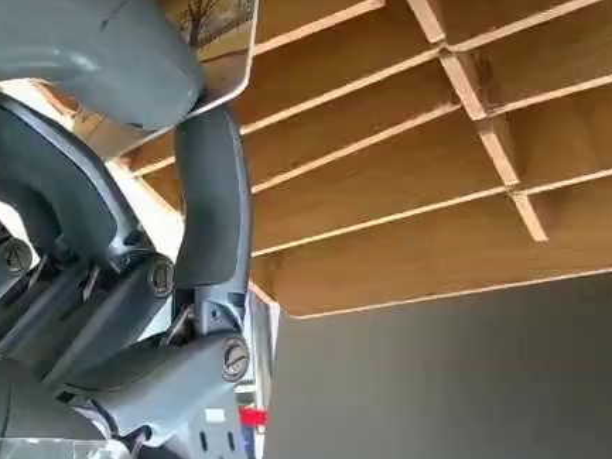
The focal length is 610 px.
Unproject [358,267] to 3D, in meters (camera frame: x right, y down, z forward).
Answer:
(0.017, 0.013, 0.212)

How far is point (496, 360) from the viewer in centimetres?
27.5

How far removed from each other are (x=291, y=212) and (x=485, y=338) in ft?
0.422

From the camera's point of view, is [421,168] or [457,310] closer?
[421,168]

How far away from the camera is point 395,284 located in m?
0.205

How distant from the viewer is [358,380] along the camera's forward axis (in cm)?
30.0

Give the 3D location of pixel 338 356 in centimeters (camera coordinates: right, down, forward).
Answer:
(1.5, 6.3, 31.2)

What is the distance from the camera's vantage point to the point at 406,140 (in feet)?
0.619

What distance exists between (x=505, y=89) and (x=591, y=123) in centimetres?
3.0

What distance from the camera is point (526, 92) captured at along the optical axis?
0.493ft

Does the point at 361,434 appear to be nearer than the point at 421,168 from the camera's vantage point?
No

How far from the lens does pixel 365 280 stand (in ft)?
0.689

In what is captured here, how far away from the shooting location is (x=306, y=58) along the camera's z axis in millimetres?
156

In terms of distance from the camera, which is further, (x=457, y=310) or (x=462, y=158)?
(x=457, y=310)

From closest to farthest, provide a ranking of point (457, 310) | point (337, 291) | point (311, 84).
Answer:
point (311, 84) < point (337, 291) < point (457, 310)

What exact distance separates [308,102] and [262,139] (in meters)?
0.032

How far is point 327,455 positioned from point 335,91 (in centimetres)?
19.5

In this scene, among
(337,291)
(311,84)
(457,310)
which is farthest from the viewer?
(457,310)

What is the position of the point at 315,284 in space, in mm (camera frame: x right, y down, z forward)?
(3, 19, 217)

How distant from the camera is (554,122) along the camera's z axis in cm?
17.1

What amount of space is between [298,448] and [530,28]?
0.215 metres

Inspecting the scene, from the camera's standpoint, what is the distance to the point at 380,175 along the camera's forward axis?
18.8 centimetres

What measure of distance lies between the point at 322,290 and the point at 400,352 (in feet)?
0.320
